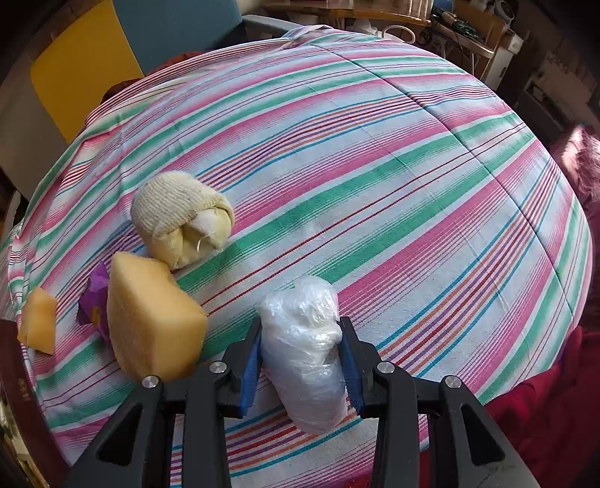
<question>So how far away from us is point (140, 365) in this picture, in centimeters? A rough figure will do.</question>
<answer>9 cm</answer>
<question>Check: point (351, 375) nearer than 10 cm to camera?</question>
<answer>Yes</answer>
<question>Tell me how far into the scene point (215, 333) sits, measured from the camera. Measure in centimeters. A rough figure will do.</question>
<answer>13 cm</answer>
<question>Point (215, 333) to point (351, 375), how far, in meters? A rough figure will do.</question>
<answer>0.09 m</answer>
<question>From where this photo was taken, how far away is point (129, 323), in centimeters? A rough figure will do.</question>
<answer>9 cm</answer>
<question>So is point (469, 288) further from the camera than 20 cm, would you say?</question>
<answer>No</answer>
